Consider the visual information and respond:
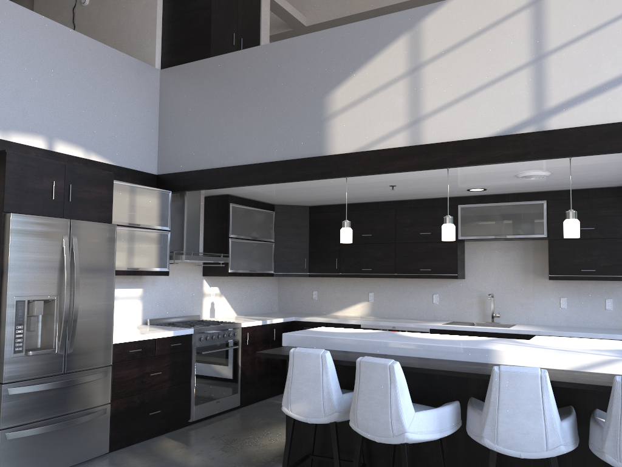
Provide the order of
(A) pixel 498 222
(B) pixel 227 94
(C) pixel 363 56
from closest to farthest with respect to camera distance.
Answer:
(C) pixel 363 56
(B) pixel 227 94
(A) pixel 498 222

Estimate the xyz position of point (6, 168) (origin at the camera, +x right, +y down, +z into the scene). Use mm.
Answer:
(-1989, -478, 3523)

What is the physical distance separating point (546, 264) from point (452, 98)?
264cm

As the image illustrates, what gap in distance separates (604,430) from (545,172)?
2584 millimetres

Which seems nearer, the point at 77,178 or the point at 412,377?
the point at 412,377

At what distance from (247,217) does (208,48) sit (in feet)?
6.25

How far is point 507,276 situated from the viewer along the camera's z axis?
19.6ft

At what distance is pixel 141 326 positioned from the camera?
509 cm

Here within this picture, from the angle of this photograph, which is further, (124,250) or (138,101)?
(138,101)

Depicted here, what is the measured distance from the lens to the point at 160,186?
544 centimetres

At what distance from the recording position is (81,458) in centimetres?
388

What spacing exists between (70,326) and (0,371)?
53 centimetres

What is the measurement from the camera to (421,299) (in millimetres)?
6446

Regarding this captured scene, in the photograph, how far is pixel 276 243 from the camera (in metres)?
6.77

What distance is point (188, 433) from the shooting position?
4.70 m

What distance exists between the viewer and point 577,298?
563 cm

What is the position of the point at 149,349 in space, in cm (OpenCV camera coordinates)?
(-135, 90, 451)

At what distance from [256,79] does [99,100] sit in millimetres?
1440

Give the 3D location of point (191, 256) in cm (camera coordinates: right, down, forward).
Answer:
(-115, 15, 520)

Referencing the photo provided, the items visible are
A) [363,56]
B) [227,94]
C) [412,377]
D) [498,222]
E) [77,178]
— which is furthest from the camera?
[498,222]

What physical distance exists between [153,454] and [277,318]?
2350mm

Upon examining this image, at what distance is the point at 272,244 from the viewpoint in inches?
264

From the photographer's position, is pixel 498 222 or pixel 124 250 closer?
pixel 124 250
